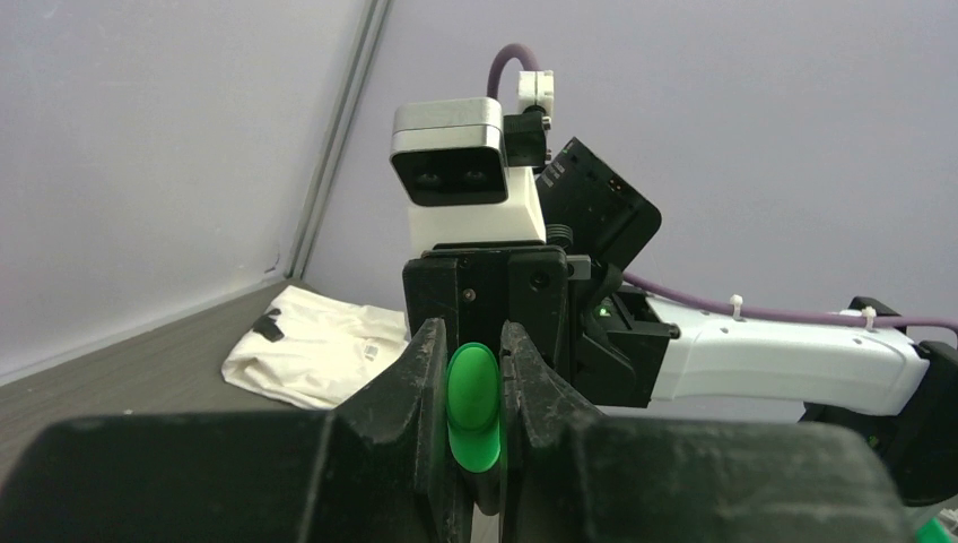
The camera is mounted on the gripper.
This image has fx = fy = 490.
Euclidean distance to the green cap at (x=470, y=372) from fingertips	2.9 cm
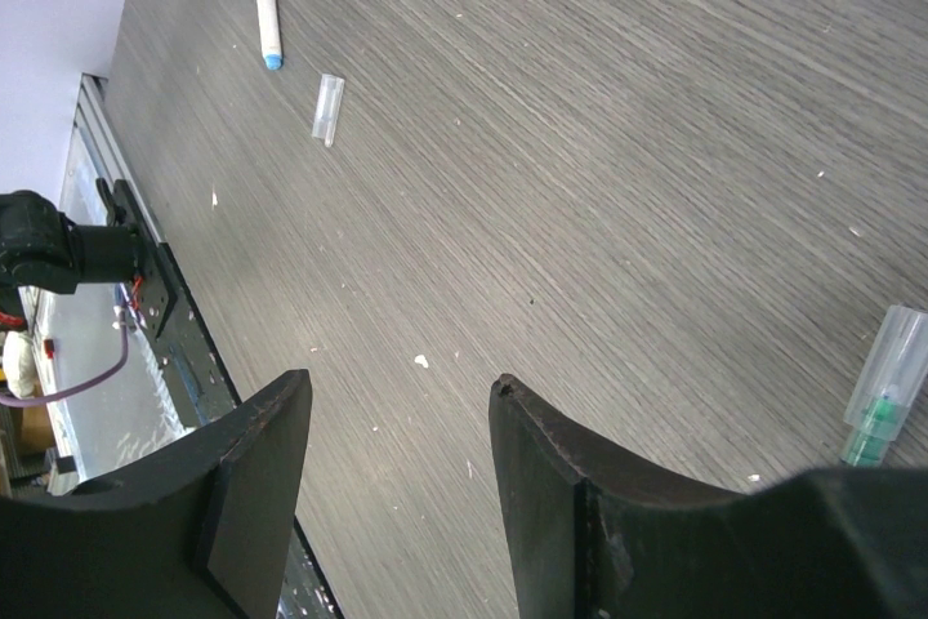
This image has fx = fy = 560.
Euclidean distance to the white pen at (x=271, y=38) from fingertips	34.4 cm
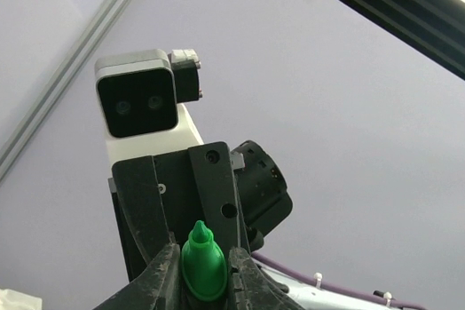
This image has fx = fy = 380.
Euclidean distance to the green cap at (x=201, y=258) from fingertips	2.0 cm
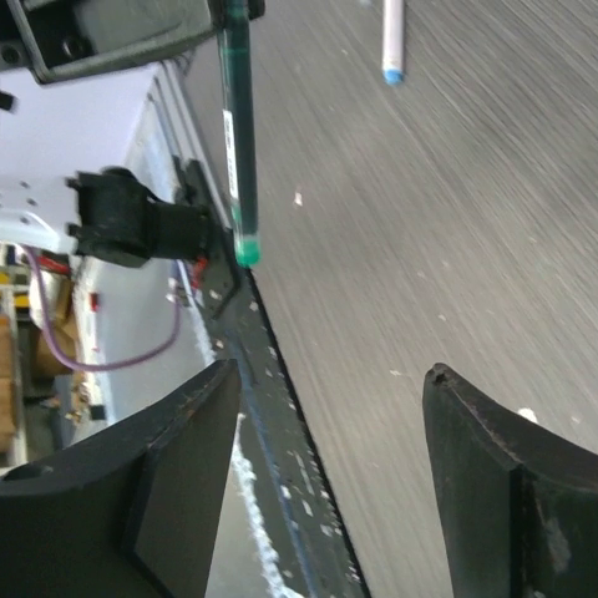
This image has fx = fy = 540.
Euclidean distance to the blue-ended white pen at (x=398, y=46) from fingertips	31.0 cm
